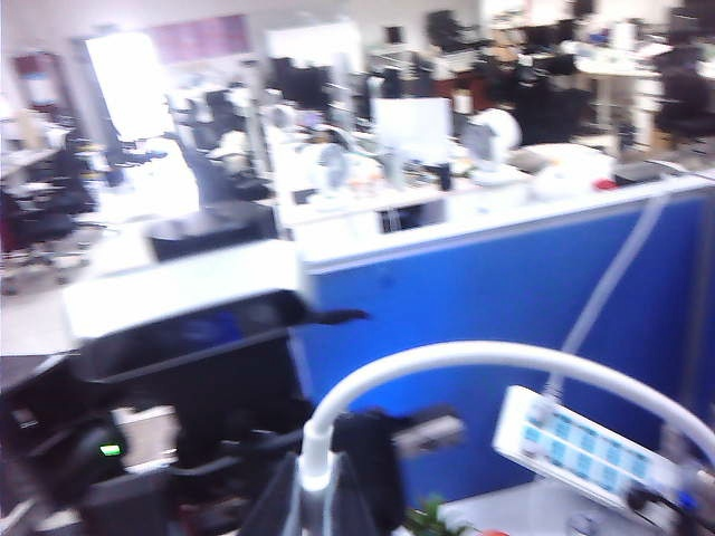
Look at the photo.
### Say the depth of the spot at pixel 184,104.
roughly 3638 millimetres

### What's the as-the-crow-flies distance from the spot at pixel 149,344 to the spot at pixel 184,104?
roughly 3862 millimetres

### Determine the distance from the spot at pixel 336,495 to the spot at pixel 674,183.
roughly 743 millimetres

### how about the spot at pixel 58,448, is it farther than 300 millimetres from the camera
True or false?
true

